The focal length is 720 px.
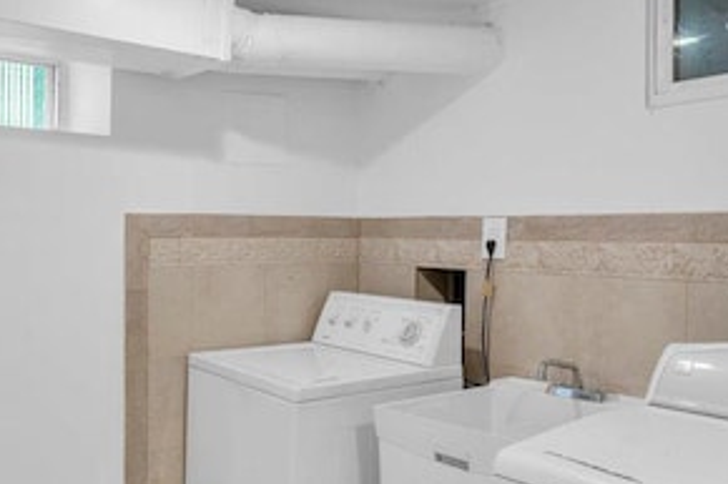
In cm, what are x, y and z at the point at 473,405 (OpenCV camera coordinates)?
(30, 46, 214)

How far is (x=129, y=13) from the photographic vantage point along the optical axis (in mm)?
1852

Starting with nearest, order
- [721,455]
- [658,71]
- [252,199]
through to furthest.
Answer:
[721,455] → [658,71] → [252,199]

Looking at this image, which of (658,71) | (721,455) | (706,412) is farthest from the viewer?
(658,71)

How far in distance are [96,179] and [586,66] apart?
1550mm

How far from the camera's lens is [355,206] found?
118 inches

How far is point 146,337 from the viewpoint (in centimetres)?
237

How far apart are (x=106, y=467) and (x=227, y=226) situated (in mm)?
915

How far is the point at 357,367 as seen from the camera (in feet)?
7.65

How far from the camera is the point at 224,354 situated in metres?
2.46

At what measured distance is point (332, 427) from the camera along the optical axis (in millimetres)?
2076

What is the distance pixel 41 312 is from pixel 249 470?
0.80 metres

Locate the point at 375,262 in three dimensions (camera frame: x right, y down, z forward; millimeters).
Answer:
(28, 79, 2920)

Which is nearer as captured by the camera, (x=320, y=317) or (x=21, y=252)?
(x=21, y=252)

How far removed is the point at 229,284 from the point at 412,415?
95cm

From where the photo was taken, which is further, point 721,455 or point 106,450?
point 106,450

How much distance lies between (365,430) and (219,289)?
0.76 metres

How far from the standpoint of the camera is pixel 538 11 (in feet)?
7.86

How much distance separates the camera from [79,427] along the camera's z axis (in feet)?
7.28

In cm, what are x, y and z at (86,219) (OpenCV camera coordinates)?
(-89, -7, 222)

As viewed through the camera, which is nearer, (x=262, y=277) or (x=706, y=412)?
(x=706, y=412)

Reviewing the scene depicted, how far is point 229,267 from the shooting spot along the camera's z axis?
2.59m

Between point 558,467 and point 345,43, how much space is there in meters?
1.45
